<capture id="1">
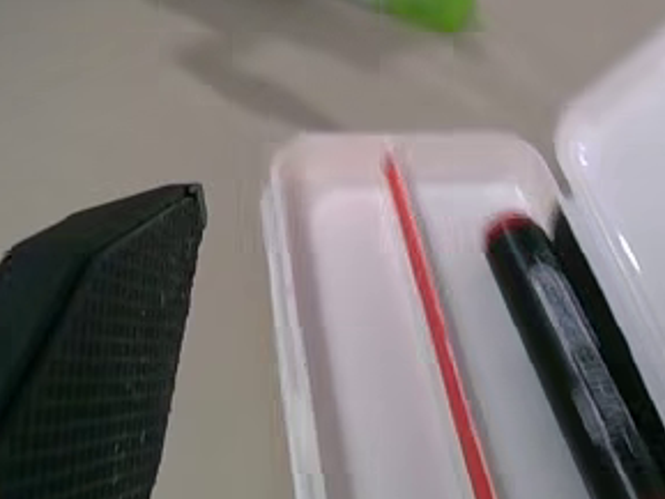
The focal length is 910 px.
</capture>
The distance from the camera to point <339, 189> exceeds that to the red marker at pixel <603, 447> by 7.9 centimeters.
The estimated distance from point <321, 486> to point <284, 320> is 5.1 centimeters.
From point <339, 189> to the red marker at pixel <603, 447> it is 12.1 centimeters.
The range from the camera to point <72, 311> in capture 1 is 7.2 centimeters.
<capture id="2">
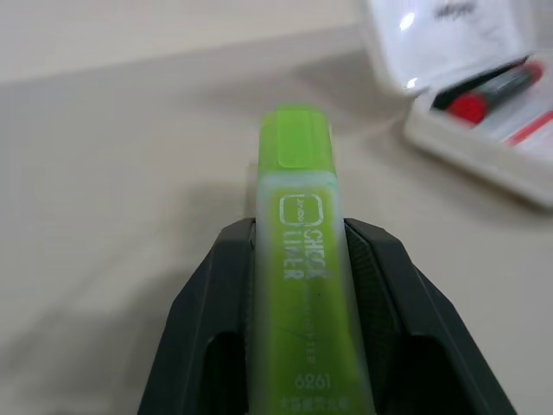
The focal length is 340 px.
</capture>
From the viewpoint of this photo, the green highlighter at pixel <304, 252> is 8.6 centimeters away.
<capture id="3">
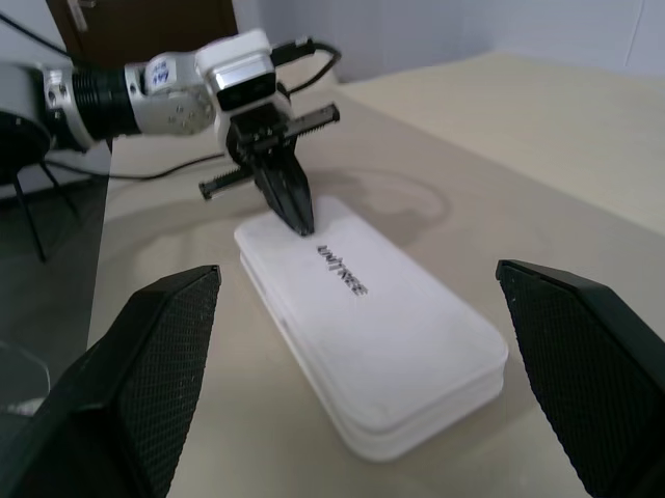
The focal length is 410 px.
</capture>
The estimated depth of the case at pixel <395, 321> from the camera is 20.6 centimeters.
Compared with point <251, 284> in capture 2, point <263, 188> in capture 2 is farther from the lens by 2.5 centimeters.
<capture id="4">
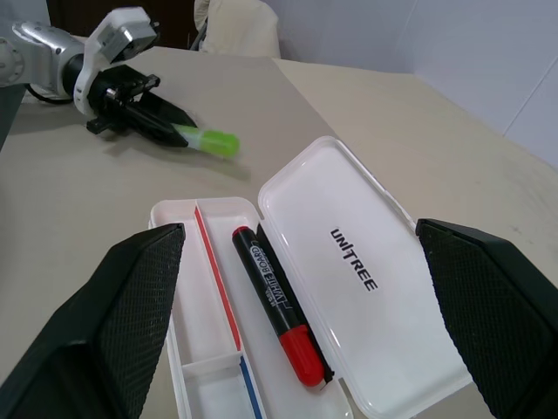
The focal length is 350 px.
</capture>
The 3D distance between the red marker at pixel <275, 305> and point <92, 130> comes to 26.0 centimeters.
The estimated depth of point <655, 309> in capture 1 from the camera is 25.4 centimeters.
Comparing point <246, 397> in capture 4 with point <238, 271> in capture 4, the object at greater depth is point <238, 271> in capture 4.
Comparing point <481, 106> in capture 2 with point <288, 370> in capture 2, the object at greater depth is point <481, 106> in capture 2.
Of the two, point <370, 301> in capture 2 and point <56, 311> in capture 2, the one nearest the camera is point <370, 301> in capture 2.
